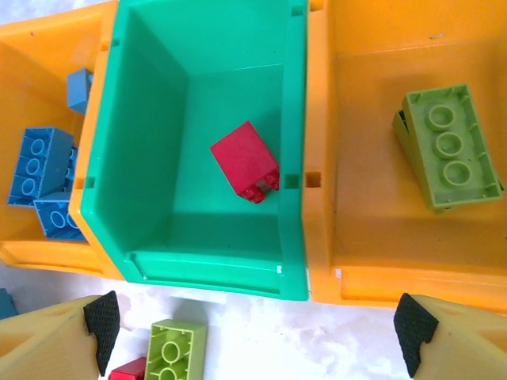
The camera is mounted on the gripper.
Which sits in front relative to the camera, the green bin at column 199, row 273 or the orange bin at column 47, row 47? green bin
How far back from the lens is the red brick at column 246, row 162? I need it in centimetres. 19.5
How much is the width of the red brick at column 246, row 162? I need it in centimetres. 3.2
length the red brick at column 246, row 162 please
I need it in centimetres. 4.7
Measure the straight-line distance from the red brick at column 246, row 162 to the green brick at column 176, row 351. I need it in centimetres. 13.2
